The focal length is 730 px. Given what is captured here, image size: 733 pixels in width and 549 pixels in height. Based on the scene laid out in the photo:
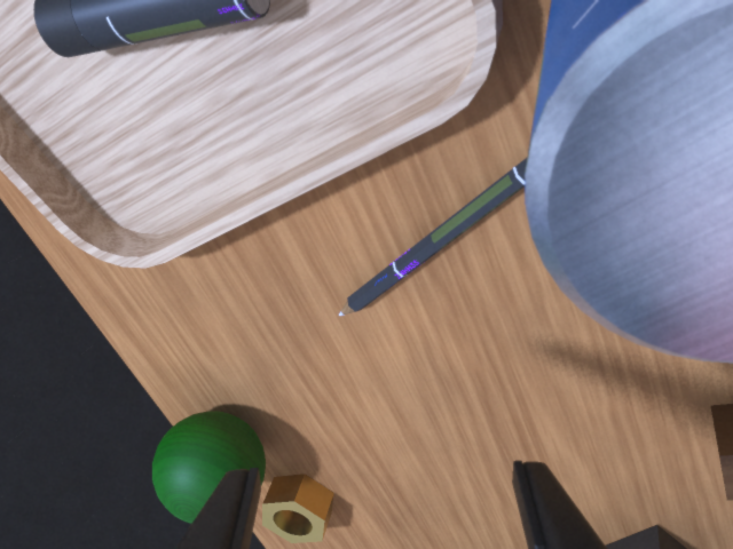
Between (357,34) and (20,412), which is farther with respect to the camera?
(20,412)

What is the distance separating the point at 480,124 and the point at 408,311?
3.38 inches

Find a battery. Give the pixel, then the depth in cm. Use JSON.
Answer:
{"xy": [133, 21], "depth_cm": 21.6}

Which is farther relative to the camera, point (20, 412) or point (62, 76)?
point (20, 412)

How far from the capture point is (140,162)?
0.273 metres

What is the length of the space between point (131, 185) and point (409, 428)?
158 mm

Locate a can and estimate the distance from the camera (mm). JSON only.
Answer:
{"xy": [712, 172], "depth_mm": 111}

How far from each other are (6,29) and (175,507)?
20.1 centimetres

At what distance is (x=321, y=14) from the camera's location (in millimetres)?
222

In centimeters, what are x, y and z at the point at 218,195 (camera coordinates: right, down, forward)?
(-5.5, -3.0, 27.3)

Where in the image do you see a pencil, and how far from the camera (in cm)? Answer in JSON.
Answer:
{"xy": [439, 238], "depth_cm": 25.5}

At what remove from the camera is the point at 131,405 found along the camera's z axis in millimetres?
806

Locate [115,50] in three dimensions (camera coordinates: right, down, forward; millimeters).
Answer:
(-84, -75, 248)

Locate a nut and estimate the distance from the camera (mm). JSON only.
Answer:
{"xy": [300, 500], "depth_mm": 356}

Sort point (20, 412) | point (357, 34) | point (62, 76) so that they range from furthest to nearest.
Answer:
point (20, 412) > point (62, 76) > point (357, 34)

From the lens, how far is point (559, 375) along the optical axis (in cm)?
28.8

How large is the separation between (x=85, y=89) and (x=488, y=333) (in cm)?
17.3

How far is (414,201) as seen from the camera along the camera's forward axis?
0.257m

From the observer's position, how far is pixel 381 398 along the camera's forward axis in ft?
1.054

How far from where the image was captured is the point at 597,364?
0.280m

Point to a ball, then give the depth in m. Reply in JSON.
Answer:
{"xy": [203, 460], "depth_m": 0.315}

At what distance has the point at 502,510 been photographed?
13.67 inches
